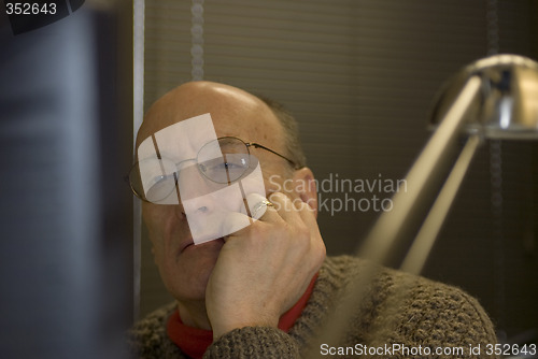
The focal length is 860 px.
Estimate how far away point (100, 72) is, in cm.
54.9
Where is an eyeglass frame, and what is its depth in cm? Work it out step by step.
Position in the image: (222, 138)
Opposite edges: (125, 178), (291, 159)
Size in the image = sqrt((291 - 125)^2 + (178 - 159)^2) = 167 px
True size: about 15.9 cm
Depth = focal length * true size / size in the image = 860 * 15.9 / 167 = 81.9 cm
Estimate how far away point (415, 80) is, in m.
0.75
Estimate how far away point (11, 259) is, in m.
0.52
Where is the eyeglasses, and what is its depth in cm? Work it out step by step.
Position in the image: (207, 160)
Opposite edges: (129, 182), (288, 158)
Size in the image = sqrt((288 - 129)^2 + (182 - 158)^2) = 161 px
True size: about 14.4 cm
Depth = focal length * true size / size in the image = 860 * 14.4 / 161 = 76.9 cm
